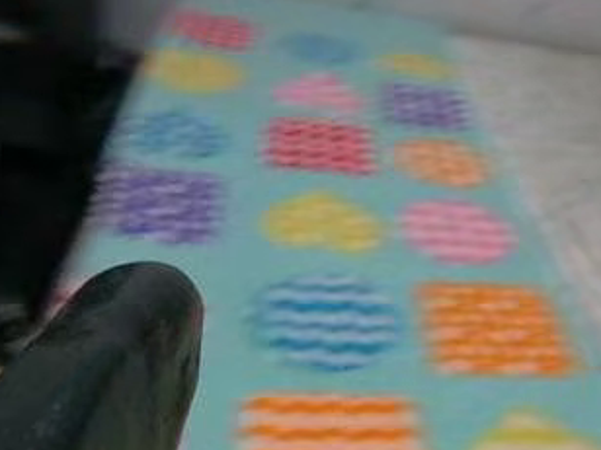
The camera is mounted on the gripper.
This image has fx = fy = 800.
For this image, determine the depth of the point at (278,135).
Its depth is about 940 millimetres.
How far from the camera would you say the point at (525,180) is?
The point at (525,180) sits about 939 millimetres away.
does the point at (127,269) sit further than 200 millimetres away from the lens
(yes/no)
no
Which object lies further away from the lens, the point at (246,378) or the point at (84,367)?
That would be the point at (246,378).
